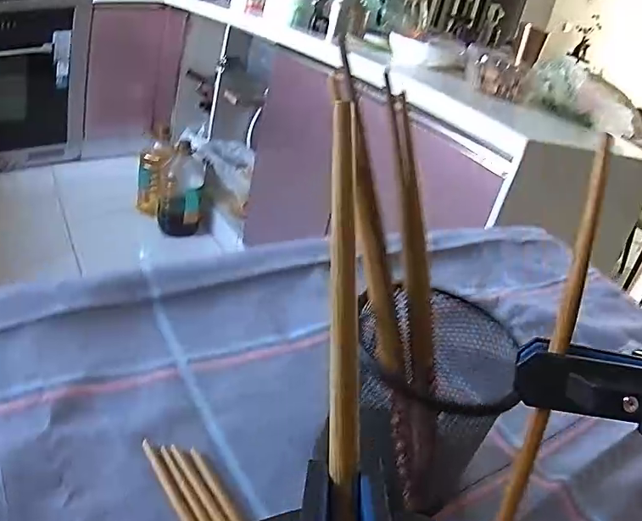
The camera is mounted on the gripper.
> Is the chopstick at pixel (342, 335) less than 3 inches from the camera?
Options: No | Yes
No
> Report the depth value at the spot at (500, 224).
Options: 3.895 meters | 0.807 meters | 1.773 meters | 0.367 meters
0.807 meters
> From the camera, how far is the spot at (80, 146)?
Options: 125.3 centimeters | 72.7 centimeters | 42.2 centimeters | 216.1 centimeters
216.1 centimeters
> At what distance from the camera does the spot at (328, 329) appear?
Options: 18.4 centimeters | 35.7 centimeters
35.7 centimeters
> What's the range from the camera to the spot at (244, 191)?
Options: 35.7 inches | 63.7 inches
63.7 inches
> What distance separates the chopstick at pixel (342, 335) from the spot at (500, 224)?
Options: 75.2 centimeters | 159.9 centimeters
75.2 centimeters
